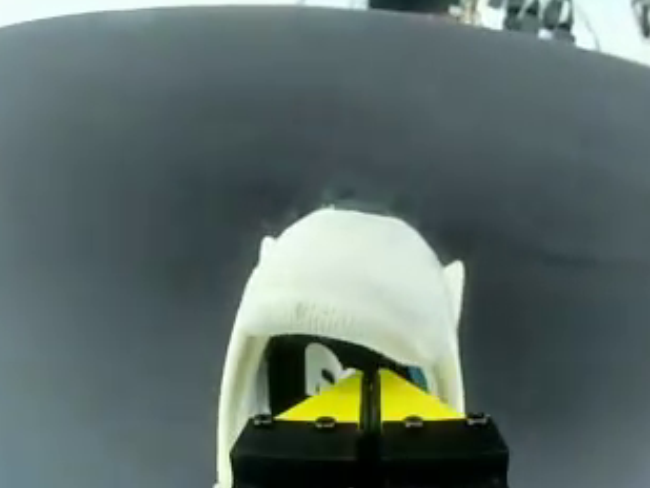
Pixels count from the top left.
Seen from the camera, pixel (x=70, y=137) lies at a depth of 22.2 centimeters.
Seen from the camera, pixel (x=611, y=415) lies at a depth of 19.5 centimeters.
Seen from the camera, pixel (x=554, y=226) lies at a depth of 19.7 centimeters.
